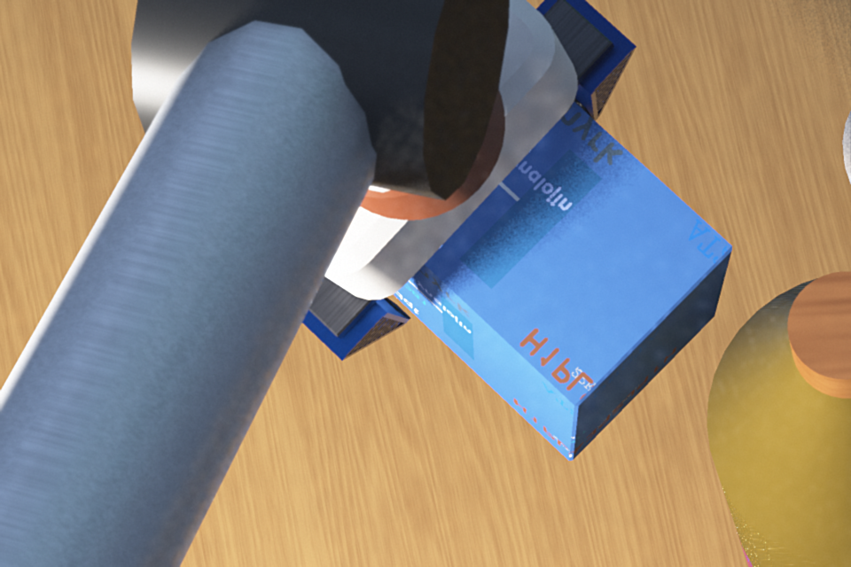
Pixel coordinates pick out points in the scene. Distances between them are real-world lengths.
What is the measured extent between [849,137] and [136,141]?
0.29 metres

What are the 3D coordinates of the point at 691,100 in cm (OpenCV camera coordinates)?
(10.1, -7.0, 117.4)

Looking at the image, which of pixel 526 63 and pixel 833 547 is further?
pixel 833 547

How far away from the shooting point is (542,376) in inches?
34.03

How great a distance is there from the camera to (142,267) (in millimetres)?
581

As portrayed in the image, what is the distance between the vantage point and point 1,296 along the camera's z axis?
119.9 centimetres

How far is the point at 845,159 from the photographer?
1113 mm

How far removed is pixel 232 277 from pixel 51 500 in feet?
0.20

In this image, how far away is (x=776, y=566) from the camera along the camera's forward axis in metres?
0.90

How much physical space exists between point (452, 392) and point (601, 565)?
89 mm

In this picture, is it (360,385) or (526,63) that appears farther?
(360,385)

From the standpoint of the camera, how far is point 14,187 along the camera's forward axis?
121.5 cm

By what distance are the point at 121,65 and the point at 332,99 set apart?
624 mm

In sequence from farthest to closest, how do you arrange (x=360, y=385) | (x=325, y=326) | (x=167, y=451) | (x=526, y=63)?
(x=360, y=385) > (x=325, y=326) > (x=526, y=63) > (x=167, y=451)

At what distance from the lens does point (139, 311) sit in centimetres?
57.4

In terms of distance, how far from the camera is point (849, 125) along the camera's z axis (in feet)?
3.64

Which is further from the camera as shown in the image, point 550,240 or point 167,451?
point 550,240

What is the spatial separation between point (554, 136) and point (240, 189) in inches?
11.69

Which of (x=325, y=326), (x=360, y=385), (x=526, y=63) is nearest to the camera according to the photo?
(x=526, y=63)

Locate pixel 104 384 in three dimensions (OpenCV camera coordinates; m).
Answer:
(-0.059, 0.018, 0.564)

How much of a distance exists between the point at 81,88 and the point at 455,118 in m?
0.61

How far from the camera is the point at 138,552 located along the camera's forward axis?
0.55m

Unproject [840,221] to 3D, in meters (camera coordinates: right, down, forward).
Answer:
(0.154, -0.023, 1.146)
